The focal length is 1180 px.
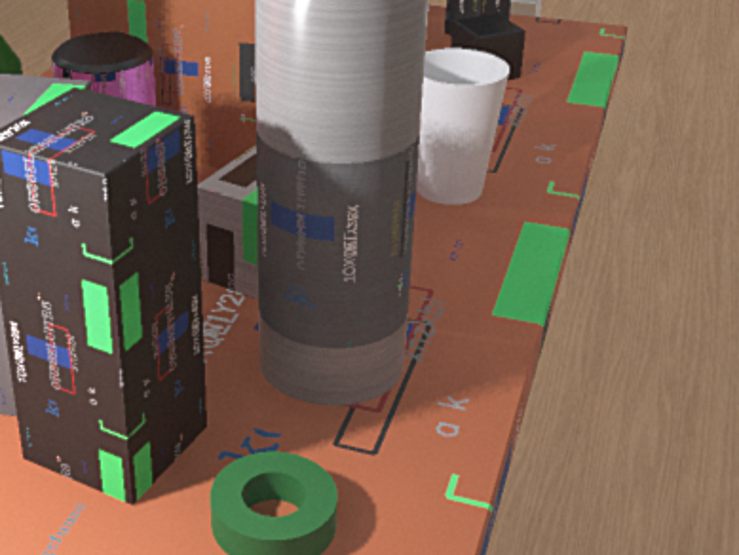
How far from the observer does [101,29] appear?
87.9cm

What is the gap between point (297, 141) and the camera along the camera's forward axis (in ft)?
1.95

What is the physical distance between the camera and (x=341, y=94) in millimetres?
576

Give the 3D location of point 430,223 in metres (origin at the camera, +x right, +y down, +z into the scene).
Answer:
(0.044, -0.040, 0.862)

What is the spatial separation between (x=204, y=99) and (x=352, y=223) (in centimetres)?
32.2

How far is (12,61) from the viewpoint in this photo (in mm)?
799

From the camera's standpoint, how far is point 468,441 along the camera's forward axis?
65.8cm

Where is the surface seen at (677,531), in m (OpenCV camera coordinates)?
(0.435, 0.360, 1.747)

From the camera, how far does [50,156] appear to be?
0.51m

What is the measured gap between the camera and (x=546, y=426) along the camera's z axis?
6.334 ft

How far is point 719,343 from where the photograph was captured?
2151 millimetres
